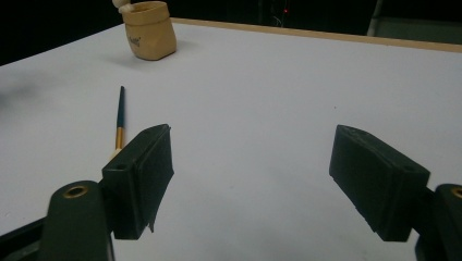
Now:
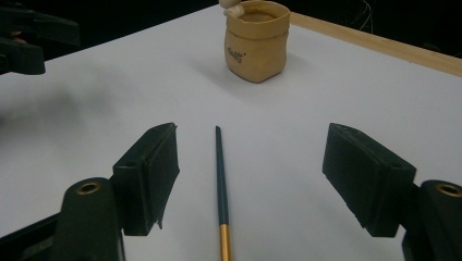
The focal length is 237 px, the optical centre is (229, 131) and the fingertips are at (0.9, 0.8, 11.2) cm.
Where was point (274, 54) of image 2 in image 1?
[161, 35]
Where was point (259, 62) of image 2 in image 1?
[152, 42]
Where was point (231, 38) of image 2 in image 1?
[129, 29]
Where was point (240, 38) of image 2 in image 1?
[133, 27]
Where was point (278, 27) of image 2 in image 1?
[159, 14]
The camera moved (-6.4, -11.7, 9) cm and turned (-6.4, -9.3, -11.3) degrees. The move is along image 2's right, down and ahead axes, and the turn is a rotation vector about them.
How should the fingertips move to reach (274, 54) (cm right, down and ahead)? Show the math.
Same point in image 1: (161, 35)
Lens distortion: small
Without the rotation = (161, 35) rotated by (6.4, 9.3, 11.3) degrees = (221, -2)
Parallax in y = -2 - 54 = -56 px
Pixels from centre = -2 - 131 = -133 px
Depth = (focal length * move down - pixels from centre * move ahead) / parallax = (237 * (-11.7) - (-133) * 9) / (-56) = (-2772.9 - (-1197)) / (-56) = -1575.9 / (-56) = 28.1 cm
Right of the camera = (x - centre x) * depth / focal length = (274 - 229) * 28.1 / 237 = 5.3 cm
Down from the camera = (y - centre y) * depth / focal length = (54 - 131) * 28.1 / 237 = -9.1 cm
Offset = (right, down, depth) - fingertips = (5.3, -9.1, 28.1) - (0.9, 0.8, 11.2) = (4.4, -9.9, 16.9) cm
Between the fingers? no
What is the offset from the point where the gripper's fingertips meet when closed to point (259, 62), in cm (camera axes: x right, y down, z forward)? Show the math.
Same point in image 1: (152, 42)
Lens distortion: small
Without the rotation = (152, 42) rotated by (6.4, 9.3, 11.3) degrees = (211, 4)
Parallax in y = 4 - 62 = -58 px
Pixels from centre = 4 - 131 = -127 px
Depth = (focal length * move down - pixels from centre * move ahead) / parallax = (237 * (-11.7) - (-127) * 9) / (-58) = (-2772.9 - (-1143)) / (-58) = -1629.9 / (-58) = 28.1 cm
Right of the camera = (x - centre x) * depth / focal length = (259 - 229) * 28.1 / 237 = 3.6 cm
Down from the camera = (y - centre y) * depth / focal length = (62 - 131) * 28.1 / 237 = -8.2 cm
Offset = (right, down, depth) - fingertips = (3.6, -8.2, 28.1) - (0.9, 0.8, 11.2) = (2.7, -9.0, 16.9) cm
Between the fingers? no
